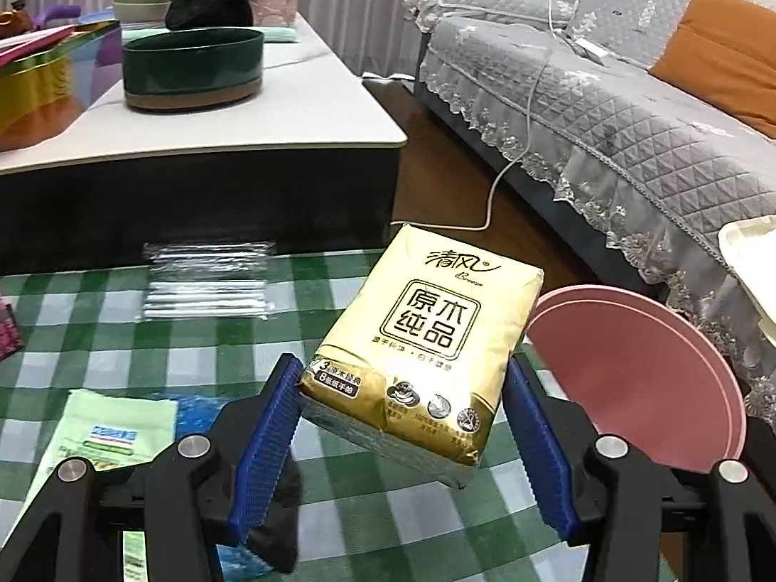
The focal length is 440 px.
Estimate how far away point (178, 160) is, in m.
0.273
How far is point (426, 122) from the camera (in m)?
1.647
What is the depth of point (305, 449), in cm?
21.4
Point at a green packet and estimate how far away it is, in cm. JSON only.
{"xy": [106, 431], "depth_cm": 18.4}
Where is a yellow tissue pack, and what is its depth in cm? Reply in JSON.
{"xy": [406, 376], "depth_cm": 10.6}
